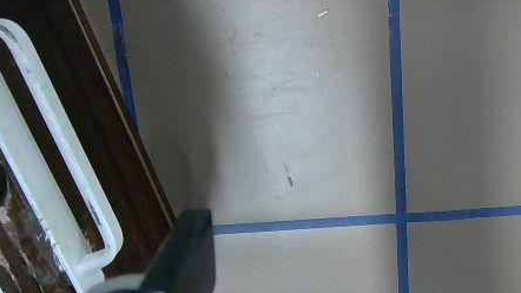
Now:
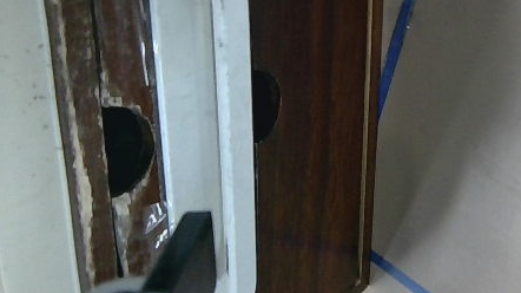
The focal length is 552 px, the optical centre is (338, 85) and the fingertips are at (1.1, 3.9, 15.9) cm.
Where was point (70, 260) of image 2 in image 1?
out of view
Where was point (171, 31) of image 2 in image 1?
out of view
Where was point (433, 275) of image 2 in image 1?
[229, 209]
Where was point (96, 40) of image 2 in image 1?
out of view
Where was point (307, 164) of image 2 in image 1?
[106, 170]
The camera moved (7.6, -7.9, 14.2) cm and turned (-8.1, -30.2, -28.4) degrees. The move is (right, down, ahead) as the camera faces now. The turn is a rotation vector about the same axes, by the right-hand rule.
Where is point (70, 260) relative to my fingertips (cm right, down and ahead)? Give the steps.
Same point in image 1: out of view, so can't triangulate
Depth by eye: about 21.7 cm
Right of the camera = (x - centre x) * depth / focal length = (70 - 338) * 21.7 / 552 = -10.5 cm
Down from the camera = (y - centre y) * depth / focal length = (260 - 85) * 21.7 / 552 = 6.9 cm
From the fingertips = (right, down, depth) - fingertips = (-10.5, 6.9, 21.7) - (1.1, 3.9, 15.9) = (-11.6, 3.0, 5.8) cm
Between the fingers? no
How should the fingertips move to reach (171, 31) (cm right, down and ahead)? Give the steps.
Same point in image 1: out of view, so can't triangulate
Depth by eye: about 22.0 cm
Right of the camera = (x - centre x) * depth / focal length = (171 - 338) * 22.0 / 552 = -6.7 cm
Down from the camera = (y - centre y) * depth / focal length = (31 - 85) * 22.0 / 552 = -2.2 cm
From the fingertips = (right, down, depth) - fingertips = (-6.7, -2.2, 22.0) - (1.1, 3.9, 15.9) = (-7.8, -6.1, 6.1) cm
Between the fingers? no
